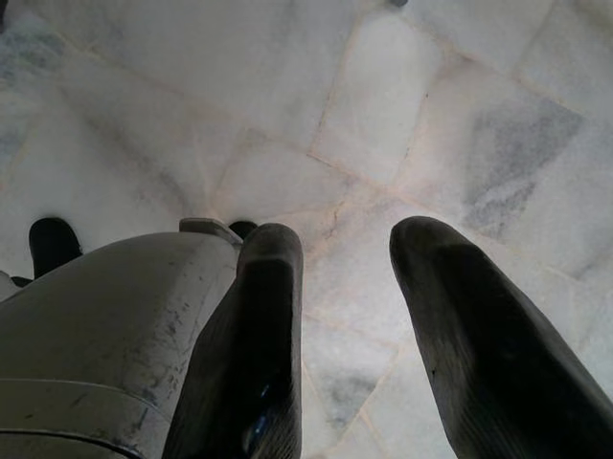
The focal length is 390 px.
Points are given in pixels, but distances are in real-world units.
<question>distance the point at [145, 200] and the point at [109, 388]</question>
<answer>565 millimeters</answer>
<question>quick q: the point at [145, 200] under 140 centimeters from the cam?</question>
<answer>yep</answer>
